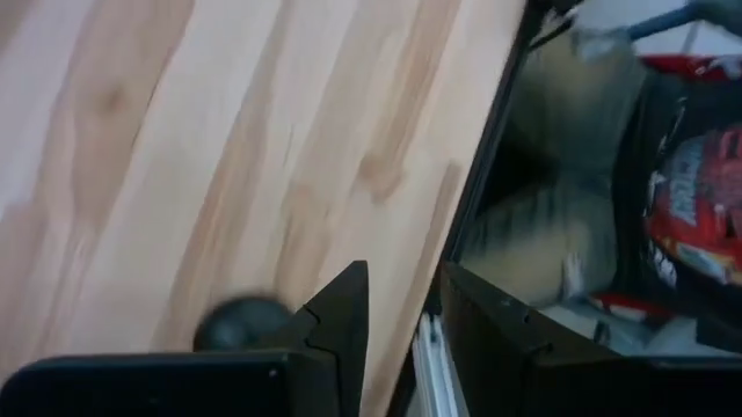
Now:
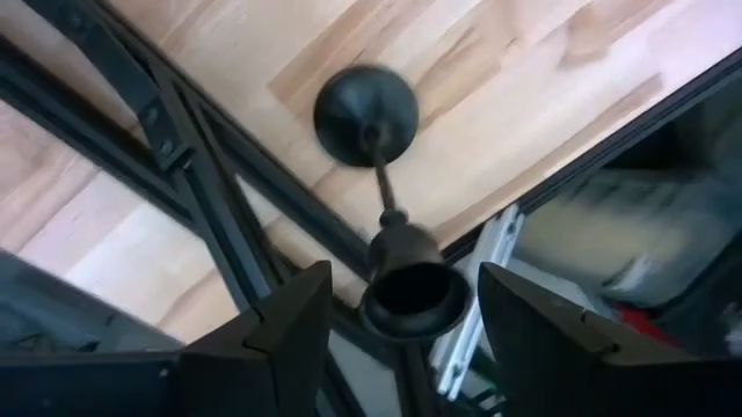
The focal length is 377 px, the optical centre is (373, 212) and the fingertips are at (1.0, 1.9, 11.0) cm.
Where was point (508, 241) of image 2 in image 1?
[438, 352]
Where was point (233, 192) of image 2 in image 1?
out of view
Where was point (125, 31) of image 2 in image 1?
out of view
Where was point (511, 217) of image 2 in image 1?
[427, 327]
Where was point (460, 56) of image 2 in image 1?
[295, 244]
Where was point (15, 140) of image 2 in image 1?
out of view
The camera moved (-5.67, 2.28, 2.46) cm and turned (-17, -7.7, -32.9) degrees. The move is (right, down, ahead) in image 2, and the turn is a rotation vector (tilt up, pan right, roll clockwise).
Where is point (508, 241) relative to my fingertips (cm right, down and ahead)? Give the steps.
In image 1: (438, 352)
Lens distortion: small
Without the rotation = (438, 352) rotated by (17, 7.7, 32.9) degrees = (430, 267)
Parallax in x = 430 − 508 = -78 px
Pixels from centre = 430 − 373 = 57 px
Depth = (focal length × move right − pixels from centre × move ahead) ÷ parallax = (377 × (-5.67) − 57 × 2.46) ÷ (-78) = (-2137.59 − 140.22) ÷ (-78) = -2277.81 ÷ (-78) = 29.2 cm
Right of the camera = (x − centre x) × depth ÷ focal length = (508 − 373) × 29.2 ÷ 377 = 10.5 cm
Down from the camera = (y − centre y) × depth ÷ focal length = (241 − 212) × 29.2 ÷ 377 = 2.2 cm
From the fingertips = (right, down, depth) − fingertips = (10.5, 2.2, 29.2) − (1.0, 1.9, 11.0) = (9.5, 0.3, 18.2) cm
Between the fingers? no
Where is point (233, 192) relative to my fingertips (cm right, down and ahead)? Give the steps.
In image 1: out of view, so can't triangulate
Depth ≈ 17.7 cm
Right of the camera = (x − centre x) × depth ÷ focal length = (233 − 373) × 17.7 ÷ 377 = -6.6 cm
Down from the camera = (y − centre y) × depth ÷ focal length = (192 − 212) × 17.7 ÷ 377 = -0.9 cm
From the fingertips = (right, down, depth) − fingertips = (-6.6, -0.9, 17.7) − (1.0, 1.9, 11.0) = (-7.6, -2.8, 6.7) cm
Between the fingers? no
